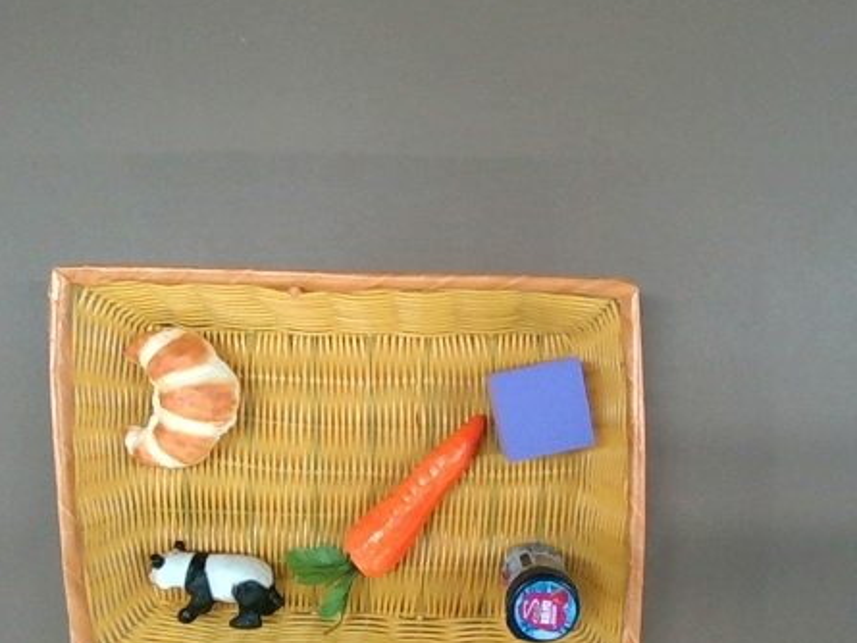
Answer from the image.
Poking the toy panda so it drifts away from the purple block at (544, 418): right or left side, as the camera sees it? Answer: right
If the purple block at (544, 418) and the yellow tray at (359, 366) were moved into a crowded drawer, which would need the smaller clear patch, the purple block at (544, 418) or the yellow tray at (359, 366)? Answer: the purple block
A vertical line starts at the photo's centre and slides sideways. To cross the croissant before reaching a side edge, which way should it slide, right or left? Answer: left
Going left to right through the image, is the croissant the first of the purple block at (544, 418) and the croissant you would count? Answer: yes
Discarding the one that sits higher in the picture, which of the toy panda or the purple block at (544, 418) is kept? Answer: the toy panda
